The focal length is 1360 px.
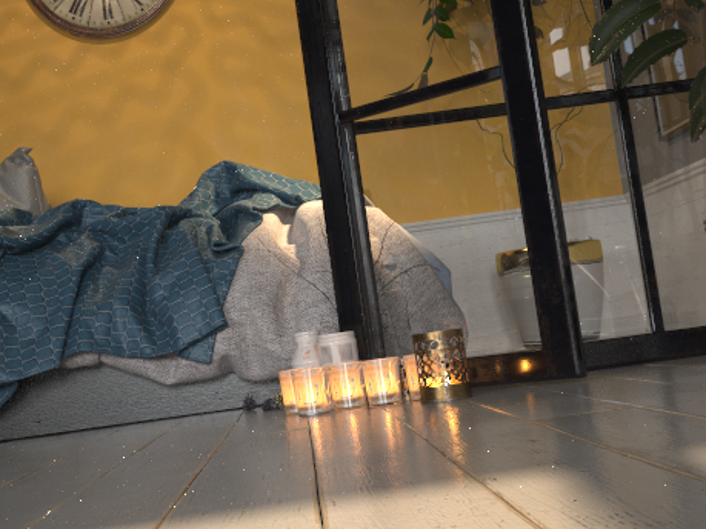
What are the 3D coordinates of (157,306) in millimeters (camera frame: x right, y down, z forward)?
(-507, 109, 3530)

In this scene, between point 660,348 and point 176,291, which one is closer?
point 660,348

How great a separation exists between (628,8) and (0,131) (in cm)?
371

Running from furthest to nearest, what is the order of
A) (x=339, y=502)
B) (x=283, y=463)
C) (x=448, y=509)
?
(x=283, y=463)
(x=339, y=502)
(x=448, y=509)

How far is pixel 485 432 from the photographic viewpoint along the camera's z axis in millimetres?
1891

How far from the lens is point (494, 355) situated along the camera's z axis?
2884 mm

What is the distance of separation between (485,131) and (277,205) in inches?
44.0

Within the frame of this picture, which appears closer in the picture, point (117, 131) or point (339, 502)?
point (339, 502)

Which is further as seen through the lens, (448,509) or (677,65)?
(677,65)

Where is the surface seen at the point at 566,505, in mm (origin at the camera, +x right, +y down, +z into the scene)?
(171, 193, 1107)

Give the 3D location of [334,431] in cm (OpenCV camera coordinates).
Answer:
(-3, 28, 231)

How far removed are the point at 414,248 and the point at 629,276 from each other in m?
0.55

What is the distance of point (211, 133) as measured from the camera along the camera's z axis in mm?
5855

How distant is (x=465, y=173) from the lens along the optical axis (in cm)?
292

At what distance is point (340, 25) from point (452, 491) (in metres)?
2.02

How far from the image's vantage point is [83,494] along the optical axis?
1.77 metres

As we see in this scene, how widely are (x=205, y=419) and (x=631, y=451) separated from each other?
6.85 feet

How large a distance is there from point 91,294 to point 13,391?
0.32 metres

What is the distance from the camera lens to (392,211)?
3070 millimetres

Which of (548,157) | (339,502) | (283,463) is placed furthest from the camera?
(548,157)

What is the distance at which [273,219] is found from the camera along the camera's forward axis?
3.84 meters

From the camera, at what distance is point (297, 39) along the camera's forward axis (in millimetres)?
5894

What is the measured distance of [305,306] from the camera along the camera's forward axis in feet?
11.5
